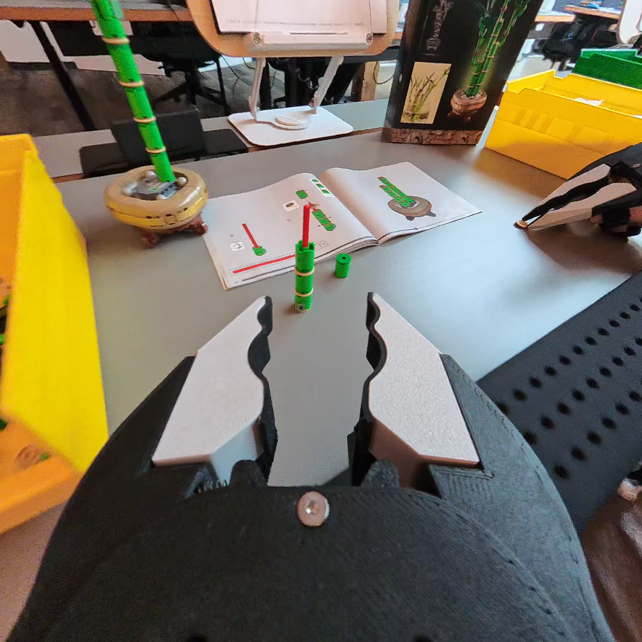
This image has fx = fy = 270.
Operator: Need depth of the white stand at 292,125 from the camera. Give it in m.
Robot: Somewhere near 0.536 m.
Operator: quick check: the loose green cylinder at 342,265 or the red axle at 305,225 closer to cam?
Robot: That would be the red axle.
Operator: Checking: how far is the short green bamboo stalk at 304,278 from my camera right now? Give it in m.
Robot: Roughly 0.234 m.
